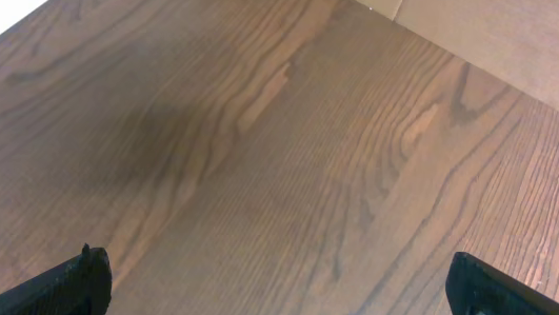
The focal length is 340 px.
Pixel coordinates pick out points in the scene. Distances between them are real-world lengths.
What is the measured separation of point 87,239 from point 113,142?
114 mm

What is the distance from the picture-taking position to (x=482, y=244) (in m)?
0.378

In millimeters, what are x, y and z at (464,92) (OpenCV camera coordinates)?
(248, -87, 454)

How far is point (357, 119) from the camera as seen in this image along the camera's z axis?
1.413 feet

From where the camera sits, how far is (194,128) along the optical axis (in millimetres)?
417

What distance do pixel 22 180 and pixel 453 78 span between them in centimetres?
54.8

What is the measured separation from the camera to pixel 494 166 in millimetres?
414

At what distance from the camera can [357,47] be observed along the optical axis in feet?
1.558

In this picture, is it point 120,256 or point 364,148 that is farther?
point 364,148

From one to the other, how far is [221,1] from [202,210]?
31.3 centimetres

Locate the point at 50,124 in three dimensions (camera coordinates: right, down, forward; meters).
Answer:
(-0.277, -0.039, 0.408)

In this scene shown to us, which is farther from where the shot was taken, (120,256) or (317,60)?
(317,60)

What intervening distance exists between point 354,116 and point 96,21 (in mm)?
384

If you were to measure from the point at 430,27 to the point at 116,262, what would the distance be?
48.9 cm

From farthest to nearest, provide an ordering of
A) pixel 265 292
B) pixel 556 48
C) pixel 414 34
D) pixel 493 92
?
1. pixel 414 34
2. pixel 493 92
3. pixel 556 48
4. pixel 265 292

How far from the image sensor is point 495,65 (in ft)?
1.486

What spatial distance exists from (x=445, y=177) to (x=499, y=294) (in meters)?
0.364

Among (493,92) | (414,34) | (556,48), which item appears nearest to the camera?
(556,48)

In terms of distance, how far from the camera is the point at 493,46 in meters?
0.436

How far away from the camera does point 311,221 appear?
37.9 cm

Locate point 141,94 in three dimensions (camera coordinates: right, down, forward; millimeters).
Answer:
(-176, -81, 433)

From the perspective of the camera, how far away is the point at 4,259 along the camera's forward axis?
34.9 centimetres

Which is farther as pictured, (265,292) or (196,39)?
(196,39)
